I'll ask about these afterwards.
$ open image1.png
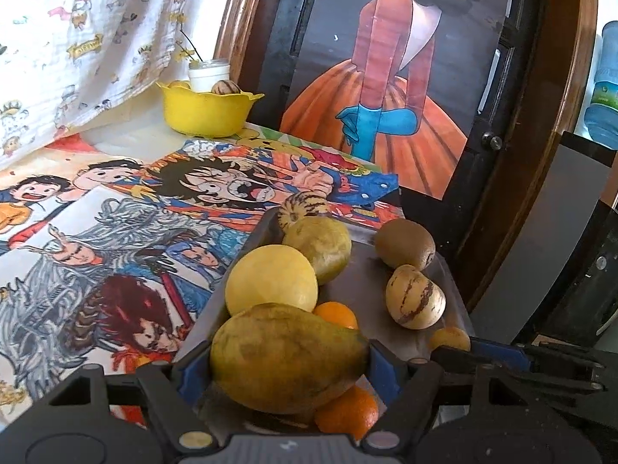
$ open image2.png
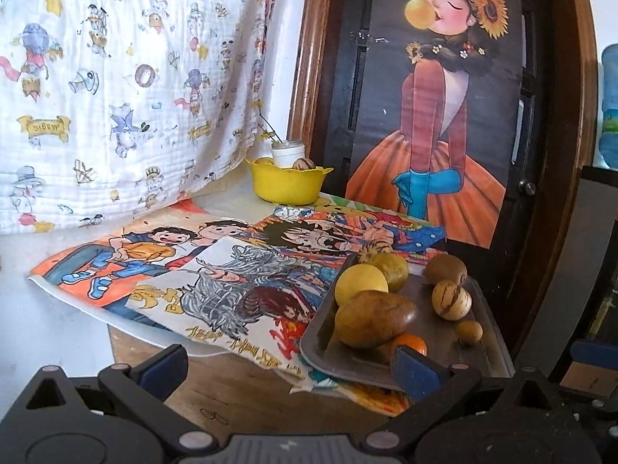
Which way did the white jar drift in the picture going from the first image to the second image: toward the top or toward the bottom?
Toward the bottom.
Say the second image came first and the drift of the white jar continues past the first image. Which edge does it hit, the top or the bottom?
The top.
